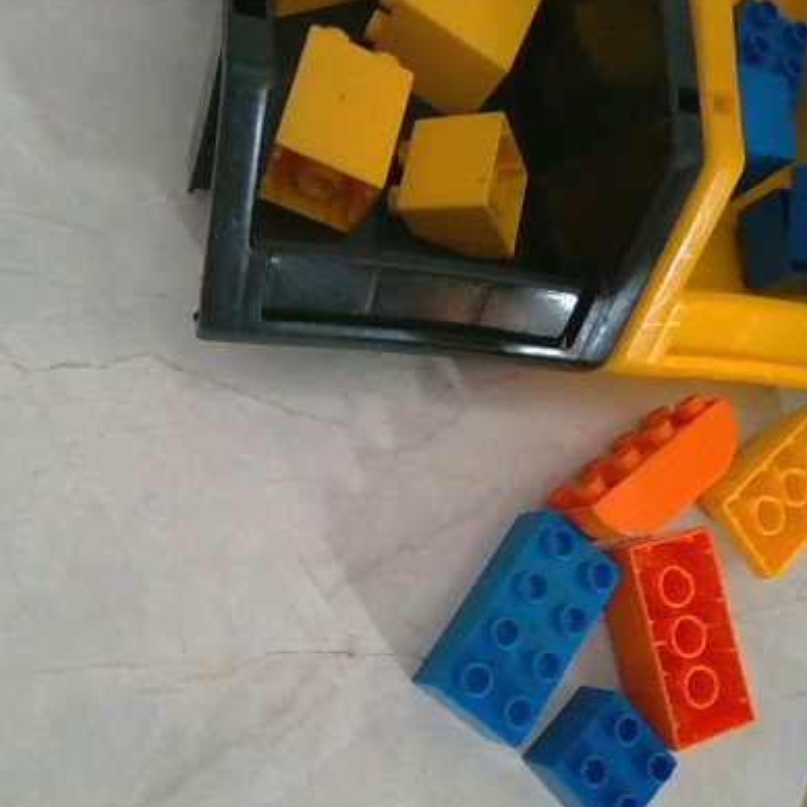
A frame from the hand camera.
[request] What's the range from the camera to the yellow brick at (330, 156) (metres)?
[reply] 0.217 meters
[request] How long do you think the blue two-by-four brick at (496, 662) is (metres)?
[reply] 0.063 meters
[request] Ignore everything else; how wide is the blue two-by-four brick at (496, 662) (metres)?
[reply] 0.035 meters
